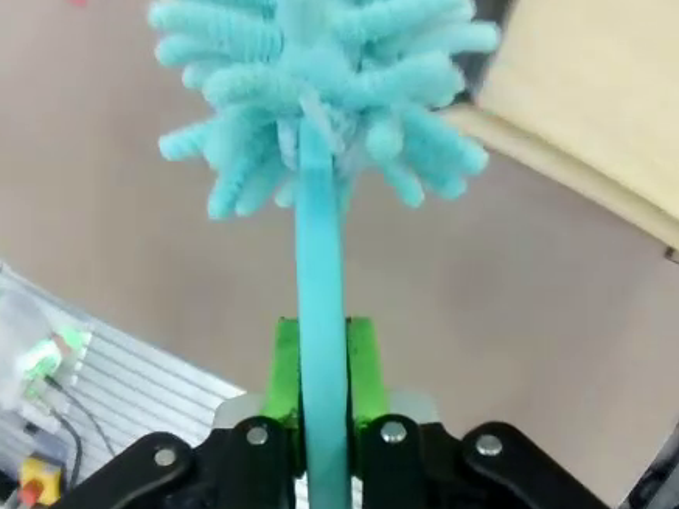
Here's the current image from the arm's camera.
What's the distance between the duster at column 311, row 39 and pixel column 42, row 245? 696 millimetres.
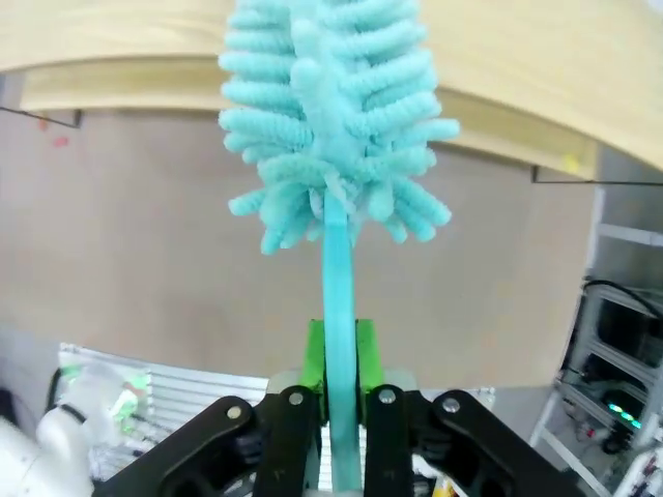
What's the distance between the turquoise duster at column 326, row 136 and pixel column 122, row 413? 824 millimetres.
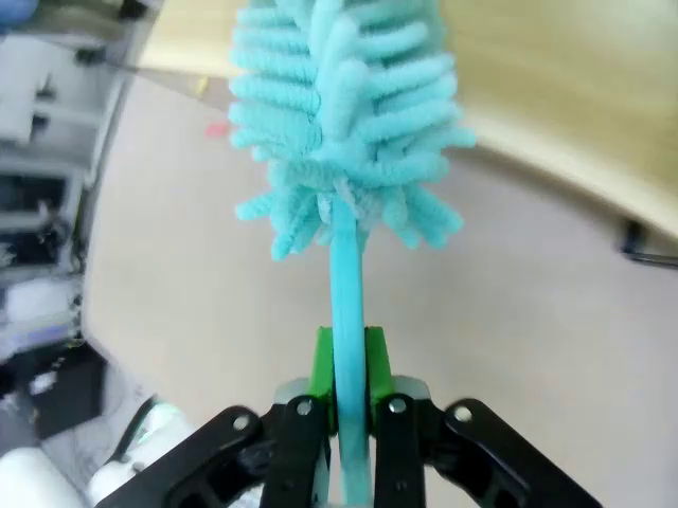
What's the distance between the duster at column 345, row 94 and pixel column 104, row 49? 2327 millimetres.
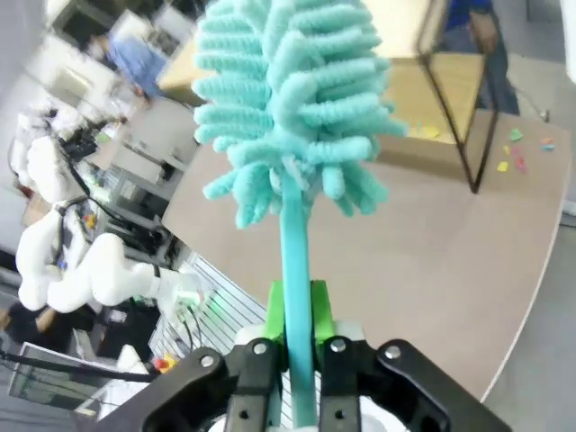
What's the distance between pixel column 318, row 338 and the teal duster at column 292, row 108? 75 millimetres.
